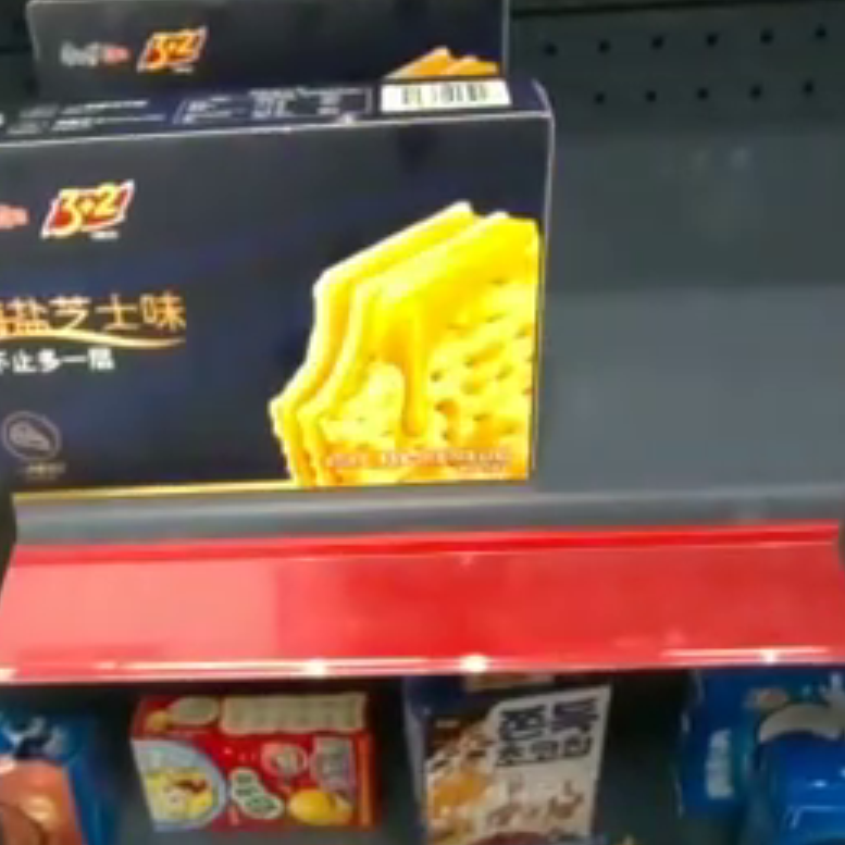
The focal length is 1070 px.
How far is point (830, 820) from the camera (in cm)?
52.7
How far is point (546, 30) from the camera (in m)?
0.438
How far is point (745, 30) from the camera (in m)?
0.440
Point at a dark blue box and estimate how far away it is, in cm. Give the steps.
Pixel: (141, 34)
Endpoints: (35, 39), (507, 19)
Size in pixels = √((507 − 35)² + (39 − 19)²) = 472 px
Physical size ≈ 13.0 cm
Distance = focal length × physical size / size in pixels = 1070 × 13.0 / 472 = 29.5 cm
